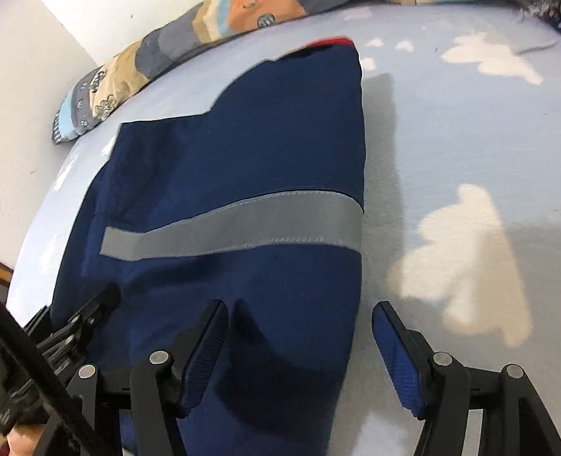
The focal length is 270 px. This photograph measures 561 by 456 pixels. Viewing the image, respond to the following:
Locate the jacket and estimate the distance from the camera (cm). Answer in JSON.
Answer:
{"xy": [261, 161], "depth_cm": 14.6}

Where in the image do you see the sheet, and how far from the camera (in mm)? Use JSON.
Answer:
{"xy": [469, 261], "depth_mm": 113}

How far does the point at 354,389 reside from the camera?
0.109 metres

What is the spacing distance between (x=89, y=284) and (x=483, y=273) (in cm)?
28.2

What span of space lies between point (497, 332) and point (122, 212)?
274 millimetres

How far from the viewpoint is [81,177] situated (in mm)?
502

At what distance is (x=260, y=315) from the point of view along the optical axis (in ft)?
0.349

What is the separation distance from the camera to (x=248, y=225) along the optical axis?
129 millimetres

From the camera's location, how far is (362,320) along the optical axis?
0.412ft

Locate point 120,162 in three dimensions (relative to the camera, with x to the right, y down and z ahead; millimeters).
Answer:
(-155, -64, 221)

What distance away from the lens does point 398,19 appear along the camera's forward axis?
307mm

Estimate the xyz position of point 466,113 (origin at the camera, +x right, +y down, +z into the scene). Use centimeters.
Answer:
(14.5, -9.3, 16.0)

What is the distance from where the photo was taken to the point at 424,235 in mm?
132

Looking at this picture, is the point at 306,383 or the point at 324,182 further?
the point at 324,182

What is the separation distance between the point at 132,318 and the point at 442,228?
0.201m

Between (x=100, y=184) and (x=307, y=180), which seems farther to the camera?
(x=100, y=184)

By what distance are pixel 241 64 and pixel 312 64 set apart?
29.1cm

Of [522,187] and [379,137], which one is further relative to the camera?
[379,137]

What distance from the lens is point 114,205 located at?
207mm
